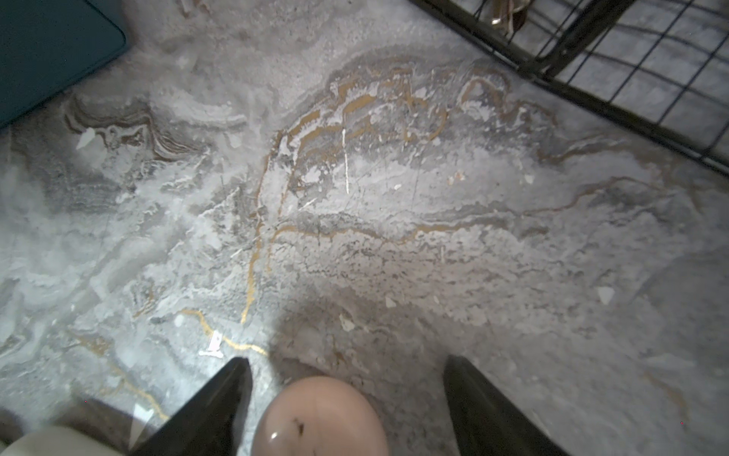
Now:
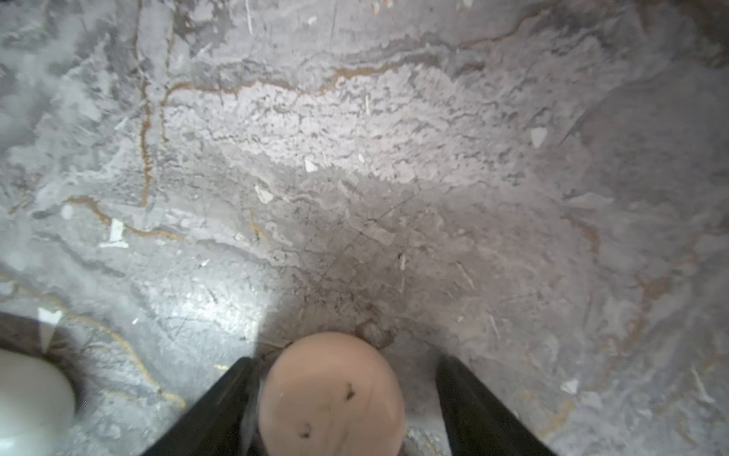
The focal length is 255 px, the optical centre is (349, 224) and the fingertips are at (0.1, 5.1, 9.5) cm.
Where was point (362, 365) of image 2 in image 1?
out of view
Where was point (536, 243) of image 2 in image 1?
[616, 400]
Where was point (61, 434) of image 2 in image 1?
out of view
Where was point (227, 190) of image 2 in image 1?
[315, 316]
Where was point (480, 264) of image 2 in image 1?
[557, 415]
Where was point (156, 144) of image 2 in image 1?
[261, 271]
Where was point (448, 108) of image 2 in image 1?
[516, 263]
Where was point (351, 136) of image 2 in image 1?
[428, 280]
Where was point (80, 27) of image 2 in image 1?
[219, 181]
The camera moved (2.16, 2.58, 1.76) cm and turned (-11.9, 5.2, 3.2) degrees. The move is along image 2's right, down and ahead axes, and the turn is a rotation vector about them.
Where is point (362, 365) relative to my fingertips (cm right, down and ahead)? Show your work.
Match in image 1: out of view, so can't triangulate
Estimated depth ≈ 7.9 cm
Right of the camera ≈ 0.4 cm
Down from the camera ≈ 4.1 cm
Offset = (right, down, depth) - fingertips = (0.4, 4.1, 7.9) - (0.1, 5.1, 9.5) = (0.3, -1.0, -1.6) cm
Between the fingers? maybe
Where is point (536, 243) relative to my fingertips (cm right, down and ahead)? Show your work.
Match in image 1: (616, 400)
Lens distortion: small, but non-square pixels can throw off triangulation
Estimated depth ≈ 8.9 cm
Right of the camera = (x - centre x) × depth / focal length = (536 - 349) × 8.9 / 255 = 6.5 cm
Down from the camera = (y - centre y) × depth / focal length = (243 - 224) × 8.9 / 255 = 0.7 cm
Offset = (right, down, depth) - fingertips = (6.5, 0.7, 8.9) - (0.1, 5.1, 9.5) = (6.4, -4.4, -0.6) cm
Between the fingers? no
